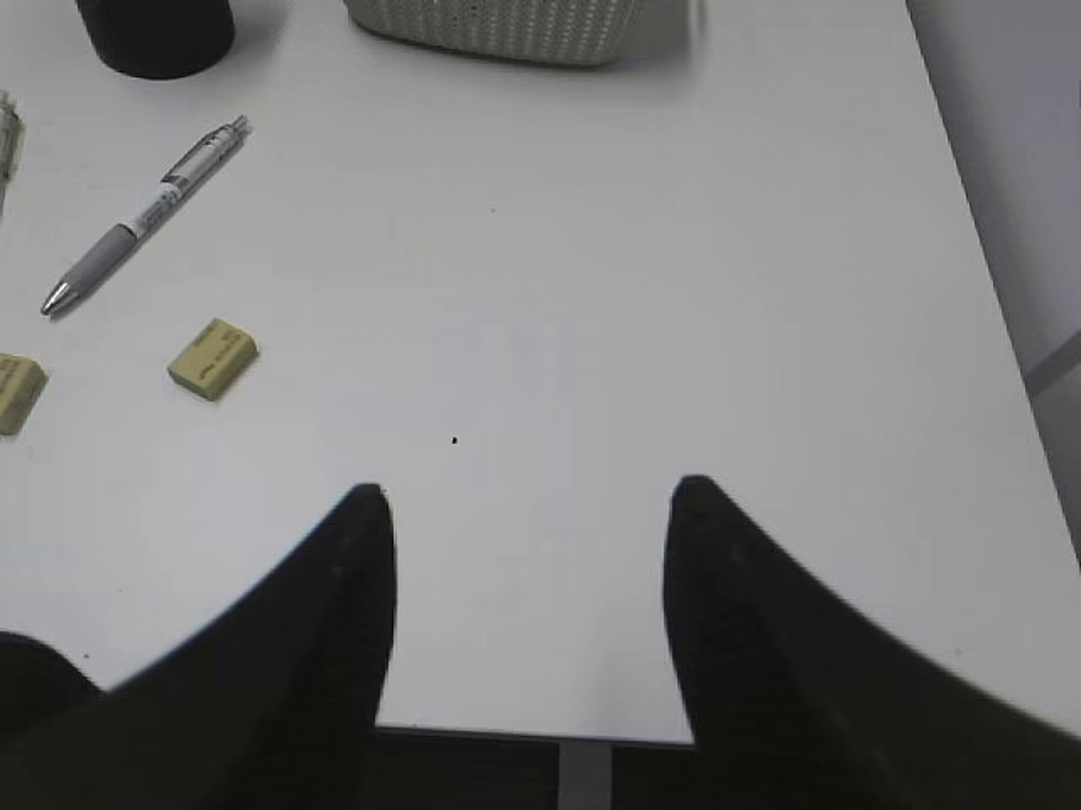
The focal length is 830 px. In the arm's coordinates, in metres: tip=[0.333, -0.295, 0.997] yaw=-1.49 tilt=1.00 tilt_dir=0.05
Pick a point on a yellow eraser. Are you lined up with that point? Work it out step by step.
Yellow eraser: at (223, 350)
Going straight down, the gripper lands at: (496, 763)
Error right in the image ≈ -0.120 m
Error up in the image ≈ 0.158 m
Image right, in the arm's axes = (cos(yaw), sin(yaw)) = (cos(-1.49), sin(-1.49)) = (0.081, -0.997)
Image up, in the arm's axes = (-sin(yaw), cos(yaw)) = (0.997, 0.081)
Move = error right × image right + error up × image up = -0.120 × (0.081, -0.997) + 0.158 × (0.997, 0.081) = (0.148, 0.132) m
Goal = tip + move = (0.333, -0.295) + (0.148, 0.132) = (0.481, -0.163) m
Distance to move = √(0.148² + 0.132²) = 0.198 m
Lined up (within 0.02 m)? 0.198 ≥ 0.02, so no
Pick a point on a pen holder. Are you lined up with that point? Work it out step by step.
Pen holder: at (144, 37)
Going straight down, the gripper lands at: (496, 763)
Error right in the image ≈ -0.186 m
Error up in the image ≈ 0.336 m
Image right, in the arm's axes = (cos(yaw), sin(yaw)) = (cos(-1.49), sin(-1.49)) = (0.081, -0.997)
Image up, in the arm's axes = (-sin(yaw), cos(yaw)) = (0.997, 0.081)
Move = error right × image right + error up × image up = -0.186 × (0.081, -0.997) + 0.336 × (0.997, 0.081) = (0.320, 0.213) m
Goal = tip + move = (0.333, -0.295) + (0.320, 0.213) = (0.653, -0.082) m
Distance to move = √(0.320² + 0.213²) = 0.384 m
Lined up (within 0.02 m)? 0.384 ≥ 0.02, so no
